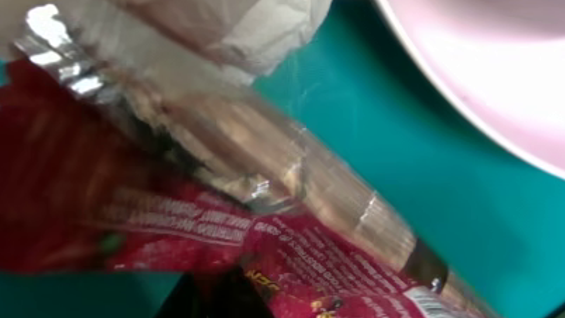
[INFO] the spot at pixel column 163, row 138 distance from viewpoint: 3.0in
[INFO] the spot at pixel column 235, row 234 distance from viewpoint: 3.4in
[INFO] the spot at pixel column 127, row 68 distance from viewpoint: 2.7in
